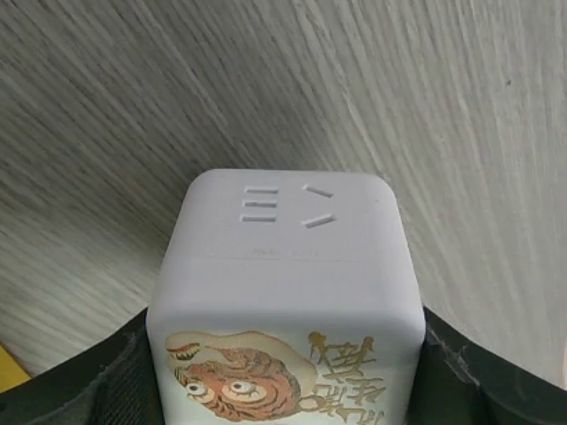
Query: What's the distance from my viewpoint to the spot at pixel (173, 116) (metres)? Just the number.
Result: 0.144
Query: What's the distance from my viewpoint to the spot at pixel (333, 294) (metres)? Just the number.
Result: 0.108
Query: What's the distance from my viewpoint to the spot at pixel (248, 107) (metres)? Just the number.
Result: 0.154
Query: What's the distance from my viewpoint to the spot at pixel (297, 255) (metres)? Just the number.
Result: 0.118
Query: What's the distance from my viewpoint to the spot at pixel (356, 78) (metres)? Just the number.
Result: 0.169
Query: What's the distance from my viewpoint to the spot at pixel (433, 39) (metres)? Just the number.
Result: 0.176
